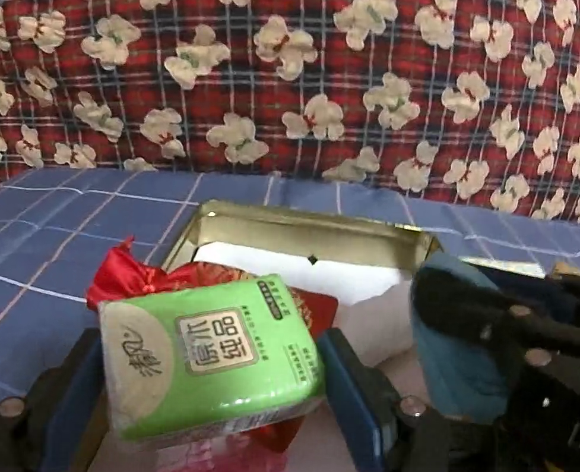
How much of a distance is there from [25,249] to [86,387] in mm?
272

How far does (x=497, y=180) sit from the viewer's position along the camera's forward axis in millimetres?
495

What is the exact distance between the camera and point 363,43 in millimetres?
377

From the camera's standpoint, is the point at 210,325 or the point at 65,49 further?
the point at 65,49

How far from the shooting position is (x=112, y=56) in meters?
0.36

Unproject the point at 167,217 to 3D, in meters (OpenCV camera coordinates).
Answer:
(-0.127, -0.019, 0.364)

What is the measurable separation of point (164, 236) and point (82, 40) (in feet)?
0.92

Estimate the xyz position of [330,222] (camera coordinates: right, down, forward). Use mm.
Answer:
(34, -11, 298)

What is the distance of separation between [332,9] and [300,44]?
2.29 inches

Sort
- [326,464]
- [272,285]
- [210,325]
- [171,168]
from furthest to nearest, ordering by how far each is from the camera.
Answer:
[171,168], [326,464], [272,285], [210,325]

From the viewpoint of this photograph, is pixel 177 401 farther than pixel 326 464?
No

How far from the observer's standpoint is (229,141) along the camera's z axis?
0.45m

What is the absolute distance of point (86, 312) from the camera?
9.00 inches

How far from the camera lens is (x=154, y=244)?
319 millimetres

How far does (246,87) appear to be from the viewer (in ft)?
1.32

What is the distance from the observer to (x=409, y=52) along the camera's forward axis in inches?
15.17

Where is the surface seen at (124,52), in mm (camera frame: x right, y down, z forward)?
(-189, -226, 363)

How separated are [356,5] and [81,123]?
39.5 centimetres

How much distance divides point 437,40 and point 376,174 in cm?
20.2

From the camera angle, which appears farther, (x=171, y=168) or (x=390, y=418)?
(x=171, y=168)

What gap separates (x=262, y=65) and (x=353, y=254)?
241mm

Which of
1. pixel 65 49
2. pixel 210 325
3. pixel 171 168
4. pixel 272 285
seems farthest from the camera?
pixel 171 168

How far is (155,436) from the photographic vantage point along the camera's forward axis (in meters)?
0.08
